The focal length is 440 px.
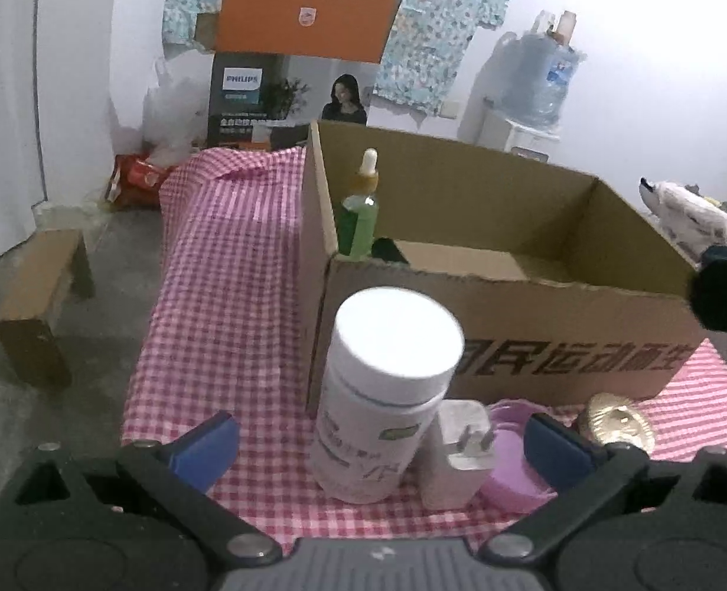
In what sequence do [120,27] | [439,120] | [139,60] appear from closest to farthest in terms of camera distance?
[120,27]
[139,60]
[439,120]

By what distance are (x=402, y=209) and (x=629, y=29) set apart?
2093 mm

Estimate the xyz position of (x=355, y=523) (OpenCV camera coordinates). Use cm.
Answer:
(-0.5, 12.0, 21.1)

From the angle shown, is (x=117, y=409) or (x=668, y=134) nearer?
(x=117, y=409)

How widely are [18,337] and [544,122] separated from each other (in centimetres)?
193.7

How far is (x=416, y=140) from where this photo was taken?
0.381 metres

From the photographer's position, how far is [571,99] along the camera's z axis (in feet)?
5.944

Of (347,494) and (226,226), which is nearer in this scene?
(347,494)

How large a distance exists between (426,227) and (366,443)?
29.8 centimetres

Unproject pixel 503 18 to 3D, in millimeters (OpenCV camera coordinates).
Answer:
(587, -1206, 1562)

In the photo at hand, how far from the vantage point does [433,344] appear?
17.1 centimetres

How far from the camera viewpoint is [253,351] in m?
0.293

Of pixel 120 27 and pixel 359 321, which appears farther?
pixel 120 27

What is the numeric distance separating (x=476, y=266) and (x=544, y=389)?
181 mm

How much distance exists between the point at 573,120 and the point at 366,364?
2194 millimetres

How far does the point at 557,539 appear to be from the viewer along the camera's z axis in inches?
2.30

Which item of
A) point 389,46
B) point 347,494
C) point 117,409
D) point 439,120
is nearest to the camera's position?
point 347,494

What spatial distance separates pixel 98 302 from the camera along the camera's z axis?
937mm

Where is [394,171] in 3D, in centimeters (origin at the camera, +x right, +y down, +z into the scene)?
(2.8, -11.5, 39.7)

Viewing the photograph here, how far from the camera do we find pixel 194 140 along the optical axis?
4.294 ft

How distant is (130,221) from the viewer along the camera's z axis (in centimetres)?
121.2

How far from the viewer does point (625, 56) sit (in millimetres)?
1662

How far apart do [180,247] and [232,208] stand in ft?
0.273
